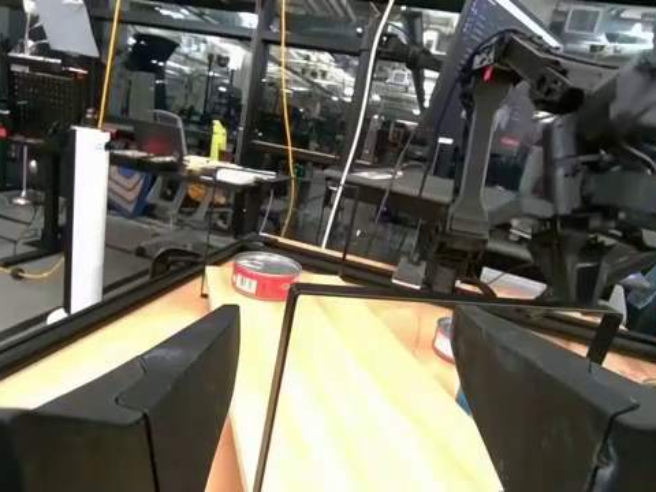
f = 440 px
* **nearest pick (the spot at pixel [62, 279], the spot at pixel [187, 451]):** the spot at pixel [187, 451]
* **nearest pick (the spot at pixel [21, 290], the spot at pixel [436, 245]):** the spot at pixel [436, 245]
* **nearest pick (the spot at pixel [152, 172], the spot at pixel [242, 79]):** the spot at pixel [152, 172]
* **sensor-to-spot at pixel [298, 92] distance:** 3.57 m
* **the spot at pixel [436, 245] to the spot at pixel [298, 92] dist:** 3.11 m
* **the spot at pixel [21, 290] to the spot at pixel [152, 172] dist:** 0.98 m
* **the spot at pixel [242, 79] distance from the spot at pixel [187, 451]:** 3.81 m
